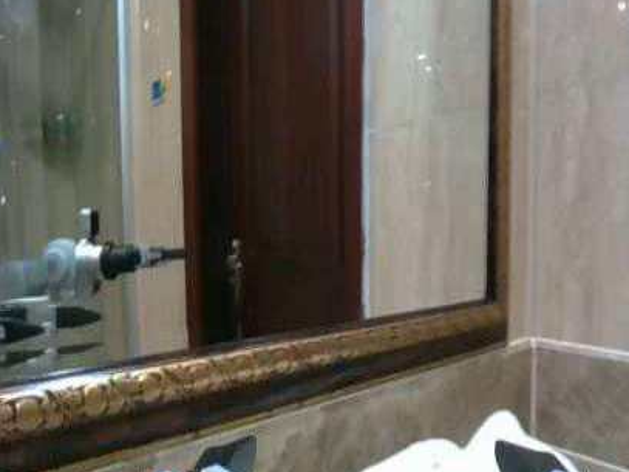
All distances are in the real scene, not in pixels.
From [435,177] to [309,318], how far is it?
504 mm

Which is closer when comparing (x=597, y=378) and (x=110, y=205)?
(x=597, y=378)

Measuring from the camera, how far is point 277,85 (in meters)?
1.410

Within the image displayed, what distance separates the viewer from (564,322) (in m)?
0.714

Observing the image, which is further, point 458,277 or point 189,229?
point 189,229

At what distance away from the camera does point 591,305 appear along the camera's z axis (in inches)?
27.01

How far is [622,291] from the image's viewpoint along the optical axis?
65.6cm

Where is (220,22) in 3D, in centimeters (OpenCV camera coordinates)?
(-28.1, -47.9, 158.9)

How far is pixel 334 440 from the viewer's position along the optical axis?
1.600 feet

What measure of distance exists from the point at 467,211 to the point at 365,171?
247 mm

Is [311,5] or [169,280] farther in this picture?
[169,280]

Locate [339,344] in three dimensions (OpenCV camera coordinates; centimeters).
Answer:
(2.4, 7.8, 48.0)

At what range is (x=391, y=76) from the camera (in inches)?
38.95

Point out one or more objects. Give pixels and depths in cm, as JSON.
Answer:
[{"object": "towel", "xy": [436, 468], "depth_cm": 40.6}]

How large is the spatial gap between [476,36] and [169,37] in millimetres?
1138

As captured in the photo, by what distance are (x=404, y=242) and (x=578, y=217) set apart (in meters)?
0.328

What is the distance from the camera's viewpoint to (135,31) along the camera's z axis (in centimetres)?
190.2

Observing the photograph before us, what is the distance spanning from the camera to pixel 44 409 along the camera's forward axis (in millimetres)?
327
